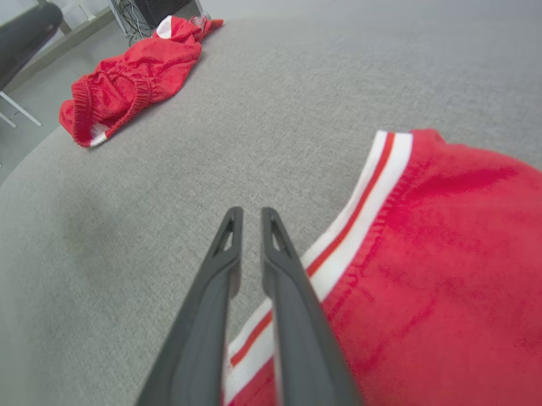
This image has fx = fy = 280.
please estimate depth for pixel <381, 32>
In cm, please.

28.0

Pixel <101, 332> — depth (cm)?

16.6

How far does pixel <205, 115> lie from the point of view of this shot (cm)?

26.0

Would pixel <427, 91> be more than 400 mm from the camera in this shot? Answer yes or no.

No.

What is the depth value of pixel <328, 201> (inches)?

6.5

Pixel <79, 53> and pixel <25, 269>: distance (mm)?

2946

